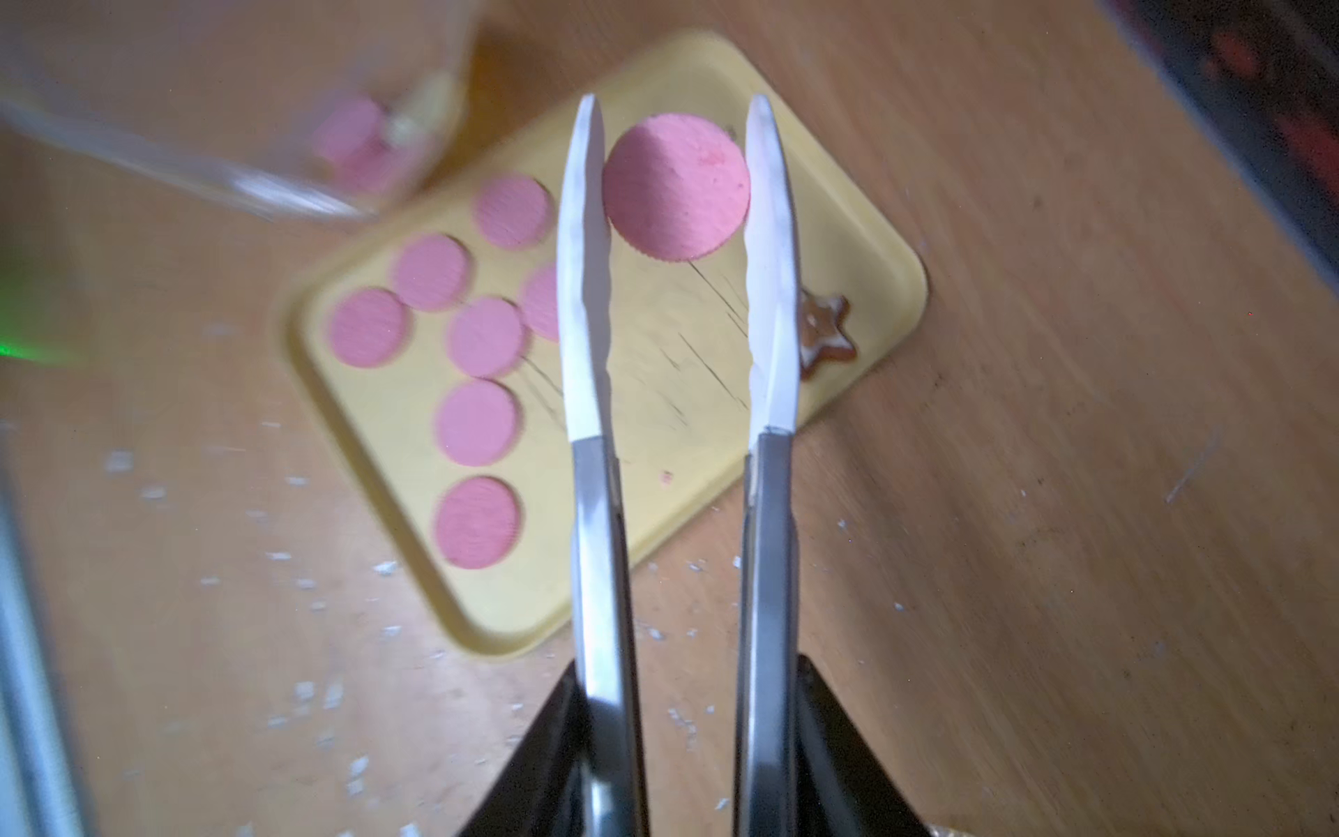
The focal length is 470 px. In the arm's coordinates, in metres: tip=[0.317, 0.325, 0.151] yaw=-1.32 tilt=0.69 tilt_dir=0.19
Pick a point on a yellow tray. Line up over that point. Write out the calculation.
Yellow tray: at (681, 312)
Going straight down, the gripper lands at: (666, 592)
Offset right in the image ≈ 0.007 m
Offset up in the image ≈ 0.140 m
Image right, in the arm's axes = (cos(yaw), sin(yaw)) = (cos(-1.32), sin(-1.32)) = (0.248, -0.969)
Image up, in the arm's axes = (-sin(yaw), cos(yaw)) = (0.969, 0.248)
Move = offset right × image right + offset up × image up = 0.007 × (0.248, -0.969) + 0.140 × (0.969, 0.248) = (0.137, 0.028) m
New position = tip + move = (0.317, 0.325) + (0.137, 0.028) = (0.454, 0.353) m
Distance to move = √(0.137² + 0.028²) = 0.140 m
Lined up already (within 0.02 m)? 0.140 ≥ 0.02, so no
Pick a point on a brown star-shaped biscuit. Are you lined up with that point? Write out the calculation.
Brown star-shaped biscuit: at (825, 344)
Going straight down, the gripper lands at: (666, 592)
Offset right in the image ≈ 0.084 m
Offset up in the image ≈ 0.120 m
Image right, in the arm's axes = (cos(yaw), sin(yaw)) = (cos(-1.32), sin(-1.32)) = (0.248, -0.969)
Image up, in the arm's axes = (-sin(yaw), cos(yaw)) = (0.969, 0.248)
Move = offset right × image right + offset up × image up = 0.084 × (0.248, -0.969) + 0.120 × (0.969, 0.248) = (0.137, -0.052) m
New position = tip + move = (0.317, 0.325) + (0.137, -0.052) = (0.454, 0.273) m
Distance to move = √(0.137² + (-0.052)²) = 0.147 m
Lined up (within 0.02 m)? 0.147 ≥ 0.02, so no
